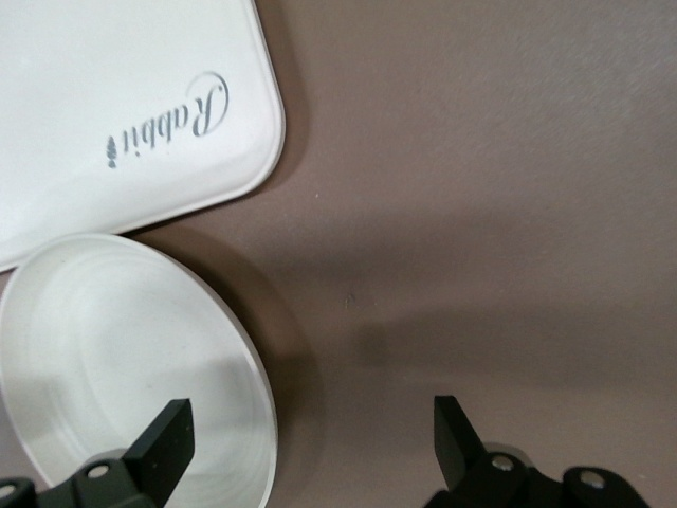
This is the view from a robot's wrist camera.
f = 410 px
Q: Quick sanity check: is the plate at (113, 332) closer than 10 inches to the end effector tips? Write 1 for yes and 0 for no.
A: 1
